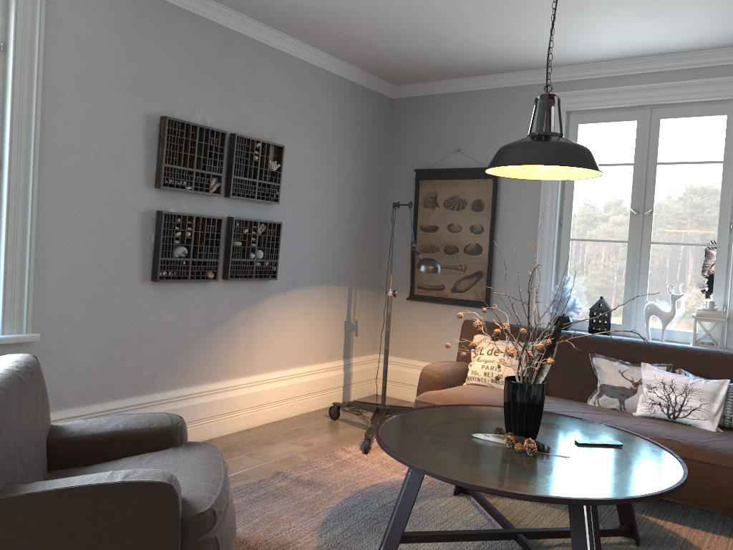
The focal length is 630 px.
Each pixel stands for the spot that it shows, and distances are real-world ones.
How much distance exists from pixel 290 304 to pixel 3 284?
2.08 metres

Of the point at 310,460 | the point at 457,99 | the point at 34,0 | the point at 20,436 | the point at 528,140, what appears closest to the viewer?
the point at 20,436

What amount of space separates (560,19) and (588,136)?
3.81 ft

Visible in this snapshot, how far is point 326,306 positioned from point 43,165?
2464 millimetres

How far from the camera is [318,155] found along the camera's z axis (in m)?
4.89

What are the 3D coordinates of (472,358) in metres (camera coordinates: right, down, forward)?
(0.73, 0.61, 4.40)

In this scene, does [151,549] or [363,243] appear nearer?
[151,549]

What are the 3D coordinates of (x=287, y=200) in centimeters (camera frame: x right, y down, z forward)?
(-58, -52, 463)

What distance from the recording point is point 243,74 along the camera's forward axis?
4197 millimetres

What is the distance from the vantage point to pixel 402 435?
277 cm

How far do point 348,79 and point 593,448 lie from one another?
350 cm

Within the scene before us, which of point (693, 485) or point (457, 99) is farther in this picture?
point (457, 99)

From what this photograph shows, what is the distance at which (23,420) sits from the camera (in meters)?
2.16

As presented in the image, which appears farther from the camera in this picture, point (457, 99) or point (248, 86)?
point (457, 99)

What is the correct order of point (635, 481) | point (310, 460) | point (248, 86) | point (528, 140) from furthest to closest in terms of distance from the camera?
point (248, 86) → point (310, 460) → point (528, 140) → point (635, 481)

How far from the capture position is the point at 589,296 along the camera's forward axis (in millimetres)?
4729

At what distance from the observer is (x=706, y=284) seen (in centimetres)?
428

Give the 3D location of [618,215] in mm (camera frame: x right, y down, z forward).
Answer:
(1834, -399, 4613)

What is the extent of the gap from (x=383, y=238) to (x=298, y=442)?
86.1 inches

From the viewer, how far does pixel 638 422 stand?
11.3ft

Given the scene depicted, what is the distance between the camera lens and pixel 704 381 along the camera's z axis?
348 cm

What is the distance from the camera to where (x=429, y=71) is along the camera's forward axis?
5.06 meters

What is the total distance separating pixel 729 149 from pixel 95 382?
13.8 ft
